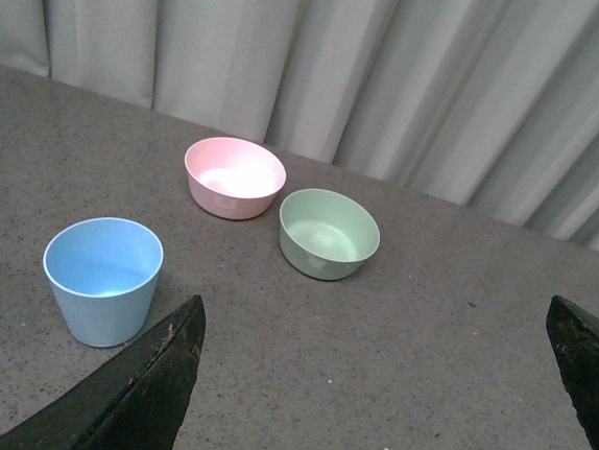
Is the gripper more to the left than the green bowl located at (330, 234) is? No
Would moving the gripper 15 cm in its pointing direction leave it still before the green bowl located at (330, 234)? Yes
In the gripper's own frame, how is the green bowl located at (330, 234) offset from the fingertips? 1.5 cm left, 21.4 cm down, 36.3 cm forward
